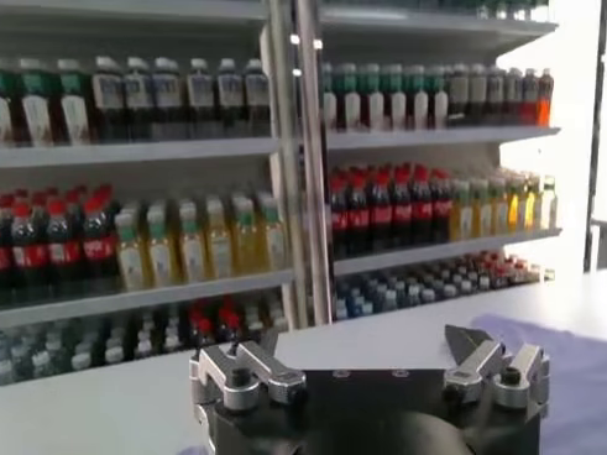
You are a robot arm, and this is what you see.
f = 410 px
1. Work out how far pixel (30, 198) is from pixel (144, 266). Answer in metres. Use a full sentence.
The actual distance between pixel (30, 198) and pixel (144, 266) is close to 0.36m.
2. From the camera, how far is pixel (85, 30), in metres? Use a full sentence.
In camera coordinates, pixel (85, 30) has a depth of 1.12m.
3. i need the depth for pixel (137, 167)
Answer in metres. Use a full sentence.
The range from the camera to pixel (137, 167) is 1.33m.
